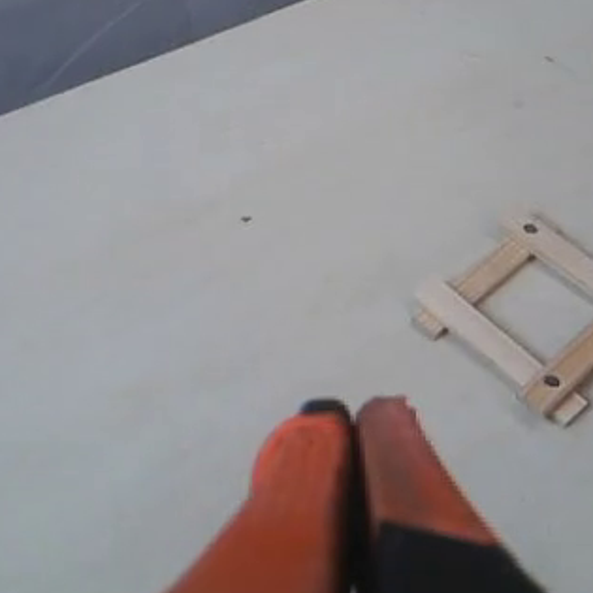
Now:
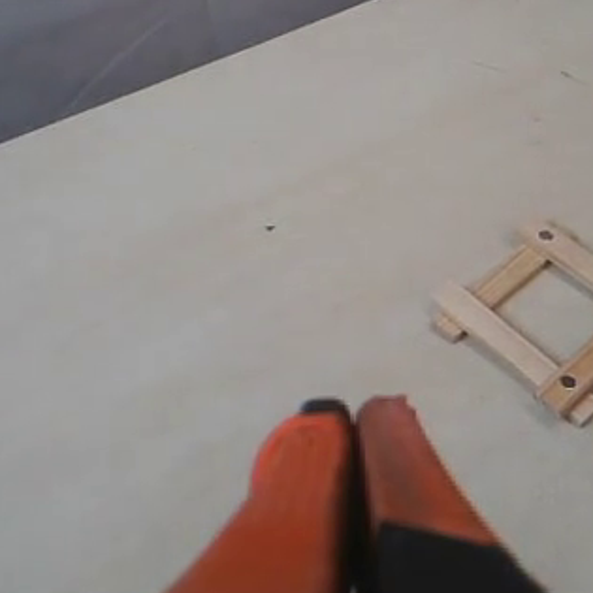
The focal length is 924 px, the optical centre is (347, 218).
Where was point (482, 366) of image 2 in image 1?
[464, 364]
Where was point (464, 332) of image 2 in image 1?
[445, 329]
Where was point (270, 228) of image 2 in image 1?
[246, 220]
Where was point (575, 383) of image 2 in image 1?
[559, 382]
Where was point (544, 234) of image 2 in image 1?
[529, 227]
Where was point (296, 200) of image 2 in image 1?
[273, 190]
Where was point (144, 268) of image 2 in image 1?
[114, 261]
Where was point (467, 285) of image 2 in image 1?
[449, 280]
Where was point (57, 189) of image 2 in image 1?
[24, 177]
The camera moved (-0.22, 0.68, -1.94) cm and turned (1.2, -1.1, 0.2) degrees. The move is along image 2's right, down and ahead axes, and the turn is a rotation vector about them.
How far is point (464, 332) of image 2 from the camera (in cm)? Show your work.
Same point in image 1: (445, 329)
Lens distortion: small
Without the rotation = (445, 329) rotated by (-1.2, 1.1, -0.2) degrees = (464, 349)
Shift in y = 349 - 332 = 17 px
Pixels from centre = 349 - 218 = 131 px
Depth = (focal length * move down - pixels from centre * move ahead) / shift = (924 * 0.68 - 131 * (-1.94)) / 17 = (628.32 - (-254.14)) / 17 = 882.46 / 17 = 51.9 cm
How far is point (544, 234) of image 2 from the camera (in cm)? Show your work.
Same point in image 1: (529, 227)
Lens distortion: small
Without the rotation = (529, 227) rotated by (-1.2, 1.1, -0.2) degrees = (548, 246)
Shift in y = 246 - 234 = 12 px
Pixels from centre = 246 - 218 = 28 px
Depth = (focal length * move down - pixels from centre * move ahead) / shift = (924 * 0.68 - 28 * (-1.94)) / 12 = (628.32 - (-54.32)) / 12 = 682.64 / 12 = 56.9 cm
